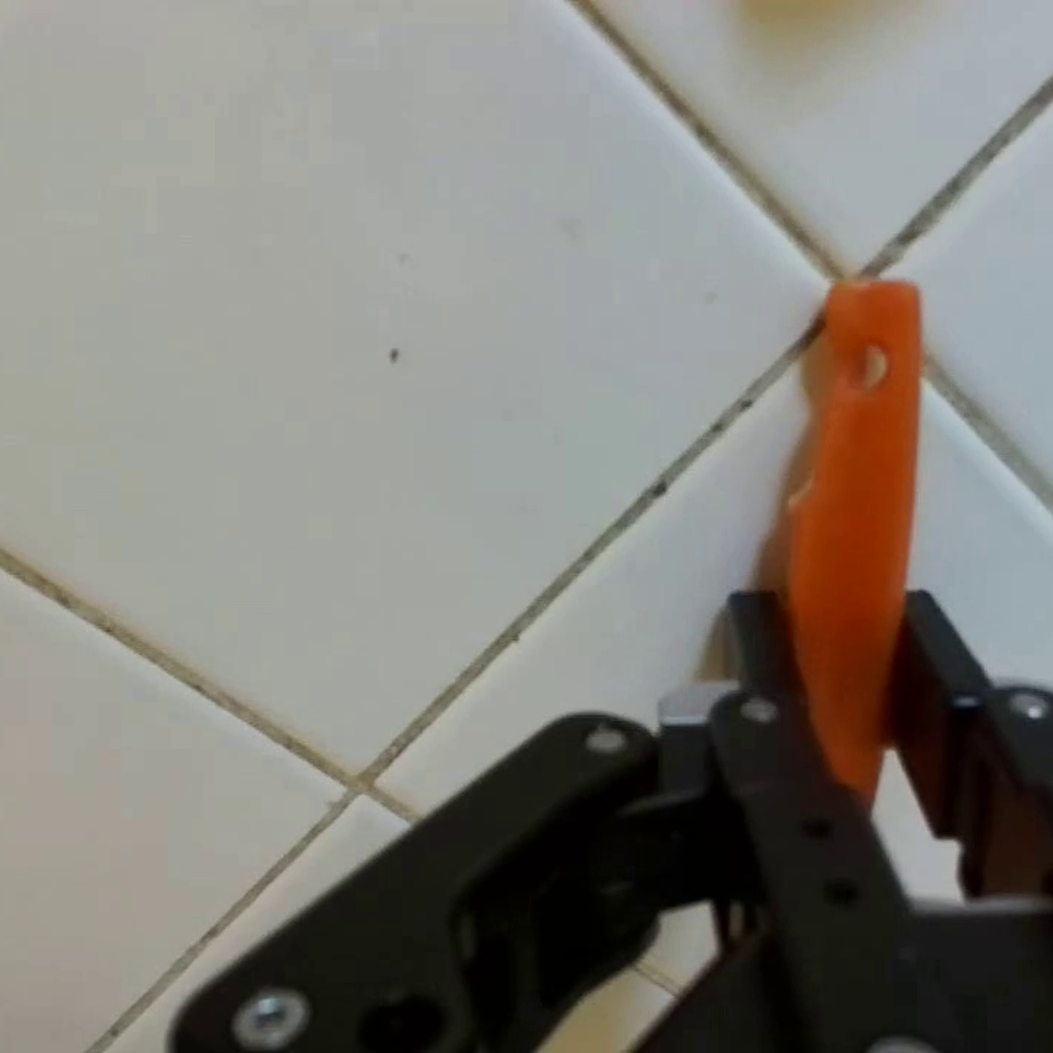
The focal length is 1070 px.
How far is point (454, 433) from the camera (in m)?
0.155
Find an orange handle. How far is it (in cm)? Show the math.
Location: (853, 509)
Edge pixels: (791, 534), (908, 546)
Size in the image = √((908 - 791)² + (546 - 534)²) = 118 px
Actual size ≈ 1.7 cm
Depth = focal length × actual size / size in the image = 1070 × 1.7 / 118 = 15.4 cm
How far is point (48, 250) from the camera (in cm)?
13.9
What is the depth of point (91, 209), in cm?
13.8
